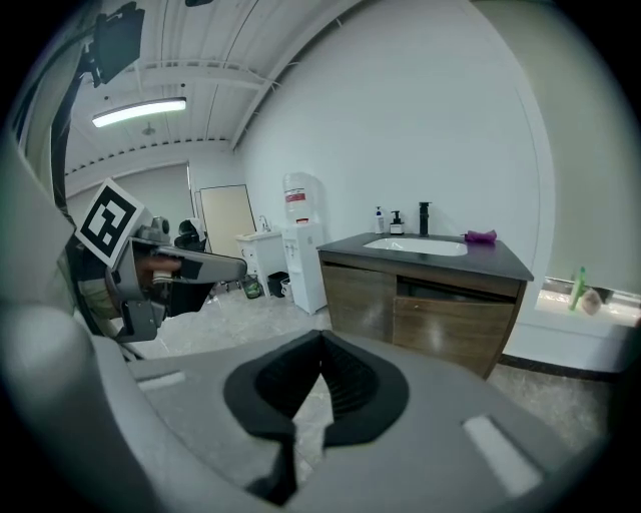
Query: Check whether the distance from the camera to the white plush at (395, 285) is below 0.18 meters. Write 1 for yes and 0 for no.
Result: I can't spot any white plush.
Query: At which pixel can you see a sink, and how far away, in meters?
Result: (415, 246), 0.65 meters
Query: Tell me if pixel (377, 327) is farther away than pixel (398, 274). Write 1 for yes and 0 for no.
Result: 1
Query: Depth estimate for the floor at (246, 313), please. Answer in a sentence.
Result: The floor at (246, 313) appears at a camera distance of 1.54 meters.
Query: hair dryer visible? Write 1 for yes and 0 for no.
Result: 0
